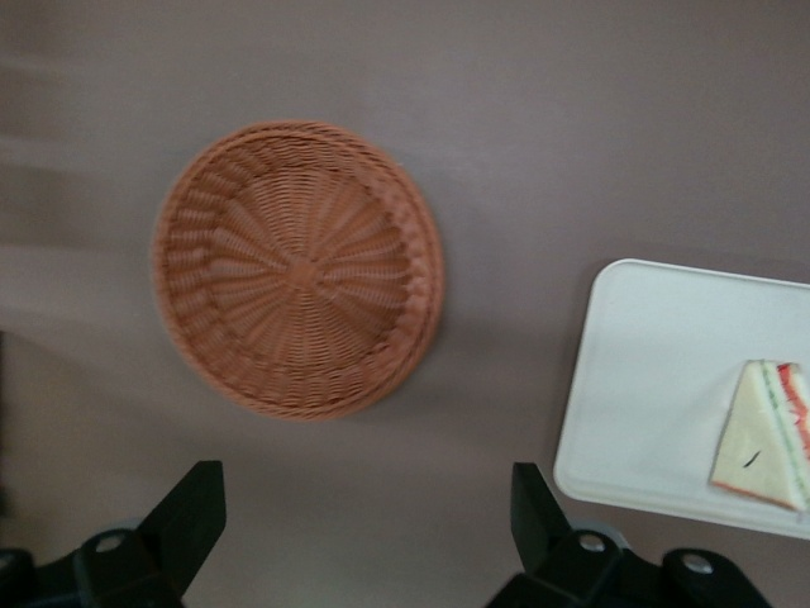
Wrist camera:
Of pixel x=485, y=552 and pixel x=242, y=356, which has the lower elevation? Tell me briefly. Pixel x=485, y=552 is lower.
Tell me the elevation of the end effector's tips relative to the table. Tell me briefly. I'd estimate 36.7cm.
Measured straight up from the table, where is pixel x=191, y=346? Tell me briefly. Its height is 5.1cm.
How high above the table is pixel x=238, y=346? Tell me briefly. Its height is 2.0cm.
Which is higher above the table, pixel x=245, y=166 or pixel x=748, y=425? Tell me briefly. Pixel x=245, y=166 is higher.
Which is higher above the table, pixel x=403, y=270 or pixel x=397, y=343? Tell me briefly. Pixel x=397, y=343 is higher.
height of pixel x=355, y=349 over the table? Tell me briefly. Its height is 1.5cm.
